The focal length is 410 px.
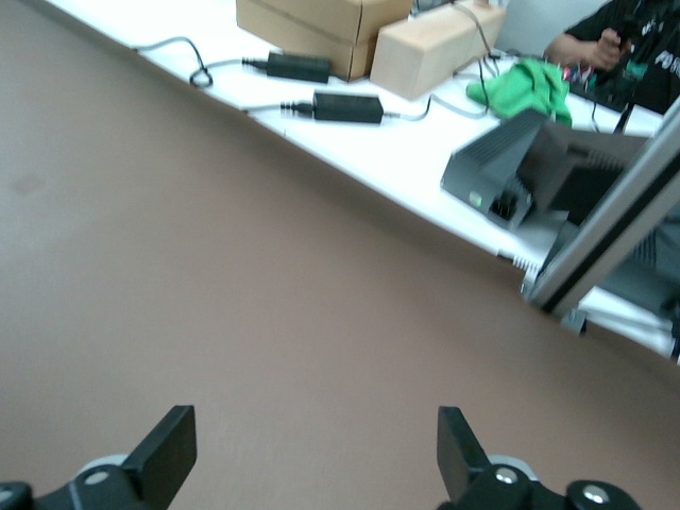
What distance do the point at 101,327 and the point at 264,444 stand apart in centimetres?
17.2

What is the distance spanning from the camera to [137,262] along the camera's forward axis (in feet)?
1.298

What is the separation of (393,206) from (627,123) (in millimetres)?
583

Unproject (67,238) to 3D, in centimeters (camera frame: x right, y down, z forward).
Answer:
(-27.2, -2.1, 40.3)

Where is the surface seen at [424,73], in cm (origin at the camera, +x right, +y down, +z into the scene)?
(13.7, -31.4, 69.2)

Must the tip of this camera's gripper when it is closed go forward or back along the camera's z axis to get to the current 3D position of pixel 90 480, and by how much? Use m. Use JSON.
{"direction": "back", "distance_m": 0.063}

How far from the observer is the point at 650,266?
1.404 feet

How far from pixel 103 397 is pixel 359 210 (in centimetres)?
31.6

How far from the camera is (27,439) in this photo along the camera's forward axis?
0.933 ft

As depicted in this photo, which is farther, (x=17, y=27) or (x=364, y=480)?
(x=17, y=27)

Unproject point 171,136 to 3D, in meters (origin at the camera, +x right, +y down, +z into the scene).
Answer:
(-0.225, -0.161, 0.536)

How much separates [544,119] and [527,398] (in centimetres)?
45.1

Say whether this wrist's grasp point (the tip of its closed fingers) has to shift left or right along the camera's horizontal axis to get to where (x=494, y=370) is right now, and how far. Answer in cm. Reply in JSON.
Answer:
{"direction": "right", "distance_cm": 14.7}

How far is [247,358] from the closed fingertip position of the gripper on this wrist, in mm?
197

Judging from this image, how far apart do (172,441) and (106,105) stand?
0.575 m

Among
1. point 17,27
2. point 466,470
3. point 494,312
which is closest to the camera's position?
point 466,470

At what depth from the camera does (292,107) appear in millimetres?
613

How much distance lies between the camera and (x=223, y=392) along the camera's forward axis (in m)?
0.325

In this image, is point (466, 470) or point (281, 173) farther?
point (281, 173)

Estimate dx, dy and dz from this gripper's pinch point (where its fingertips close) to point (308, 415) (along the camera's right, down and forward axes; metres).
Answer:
(-0.017, 0.060, 0.158)

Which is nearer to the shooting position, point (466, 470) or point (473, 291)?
point (466, 470)

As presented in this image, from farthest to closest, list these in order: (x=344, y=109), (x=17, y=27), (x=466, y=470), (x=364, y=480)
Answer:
(x=17, y=27), (x=344, y=109), (x=364, y=480), (x=466, y=470)

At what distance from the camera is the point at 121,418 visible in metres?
0.302

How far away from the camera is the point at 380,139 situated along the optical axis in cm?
61.6

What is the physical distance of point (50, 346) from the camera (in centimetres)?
32.9

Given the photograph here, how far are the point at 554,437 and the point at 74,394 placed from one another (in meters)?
0.380

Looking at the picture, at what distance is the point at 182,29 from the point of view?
758mm
